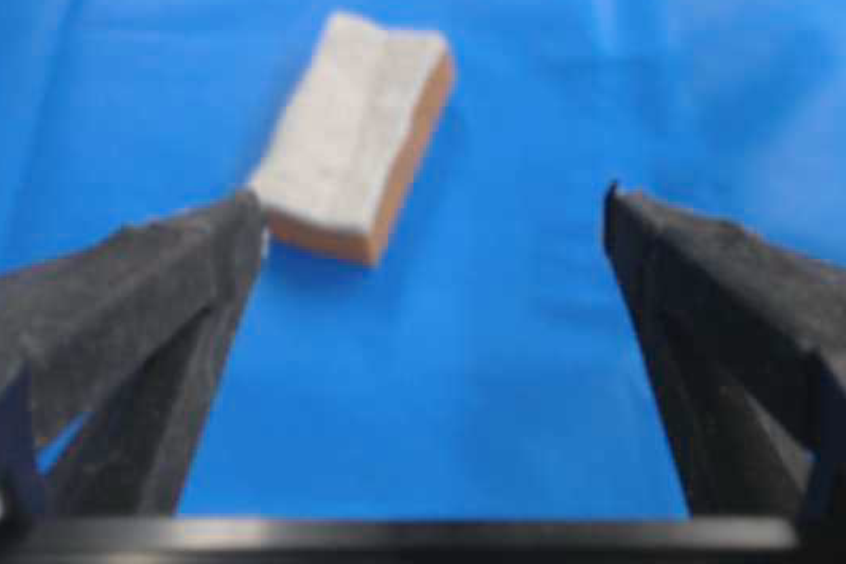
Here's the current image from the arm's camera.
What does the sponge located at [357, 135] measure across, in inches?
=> 2.4 in.
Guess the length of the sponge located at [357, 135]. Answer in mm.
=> 106 mm.
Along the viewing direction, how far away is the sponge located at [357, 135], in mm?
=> 417 mm.
